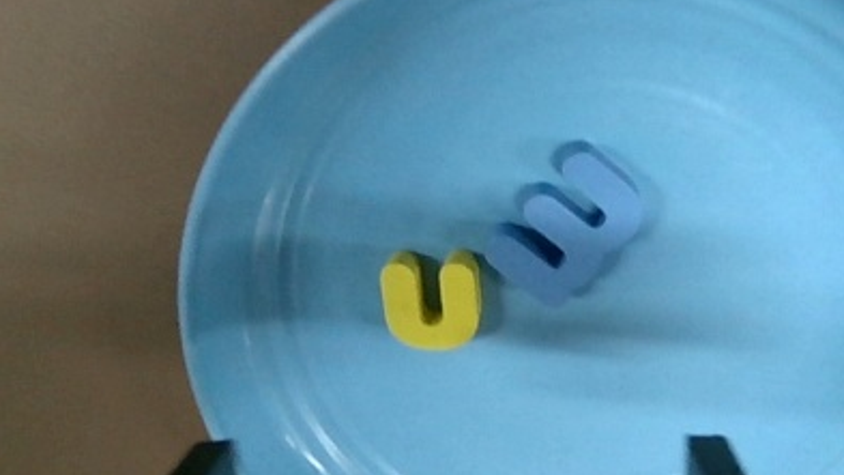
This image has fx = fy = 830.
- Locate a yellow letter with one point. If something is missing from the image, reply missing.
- (432,332)
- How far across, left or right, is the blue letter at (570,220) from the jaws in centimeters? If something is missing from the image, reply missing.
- 2.3 cm right
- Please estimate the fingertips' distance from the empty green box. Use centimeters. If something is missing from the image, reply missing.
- missing
